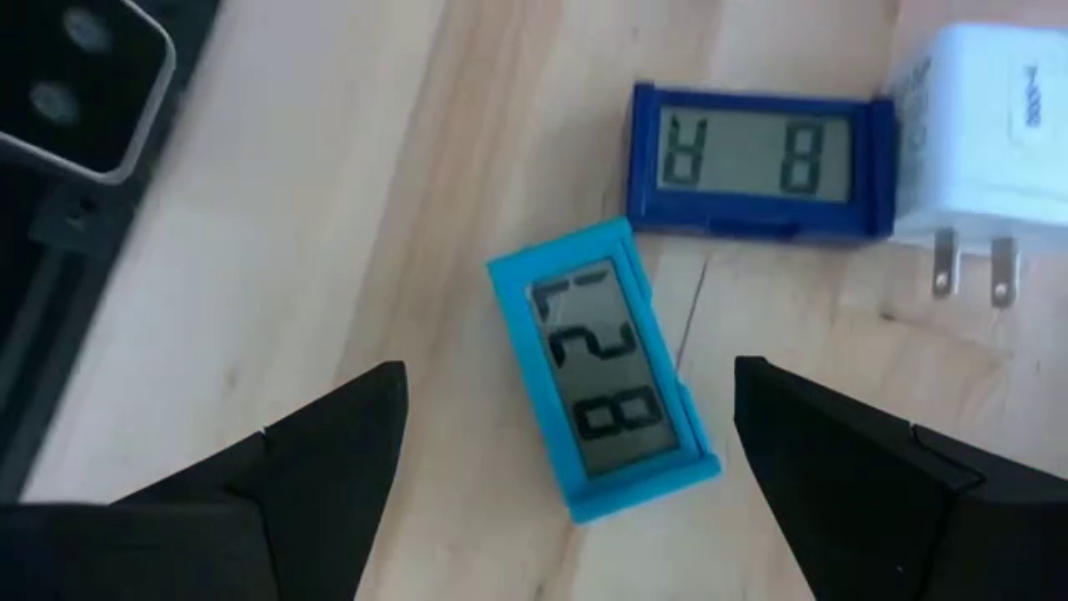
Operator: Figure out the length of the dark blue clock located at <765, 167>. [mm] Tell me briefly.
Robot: I make the dark blue clock located at <765, 167> about 62 millimetres.
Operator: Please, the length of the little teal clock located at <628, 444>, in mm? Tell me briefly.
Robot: 61 millimetres or so.
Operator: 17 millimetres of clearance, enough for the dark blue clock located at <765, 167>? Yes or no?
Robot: no
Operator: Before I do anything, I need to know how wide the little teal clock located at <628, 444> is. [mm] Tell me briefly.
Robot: Probably around 33 millimetres.
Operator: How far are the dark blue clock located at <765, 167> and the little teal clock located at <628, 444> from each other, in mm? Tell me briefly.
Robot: They're about 74 millimetres apart.
